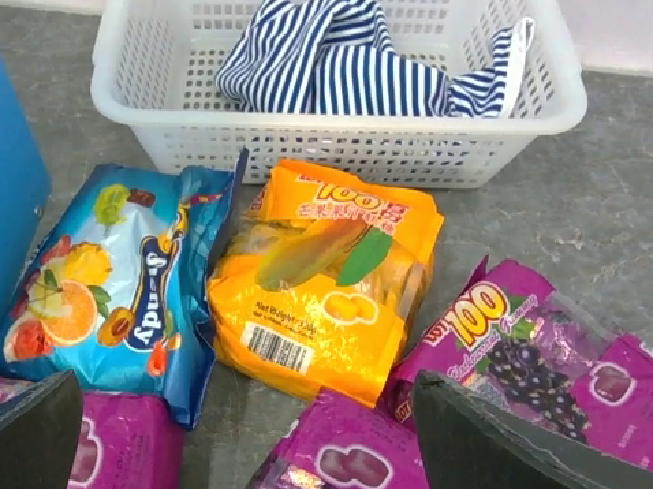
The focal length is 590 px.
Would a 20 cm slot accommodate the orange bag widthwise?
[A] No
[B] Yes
B
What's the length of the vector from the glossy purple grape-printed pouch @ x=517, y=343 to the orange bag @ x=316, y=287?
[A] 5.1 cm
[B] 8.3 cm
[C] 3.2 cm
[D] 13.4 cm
D
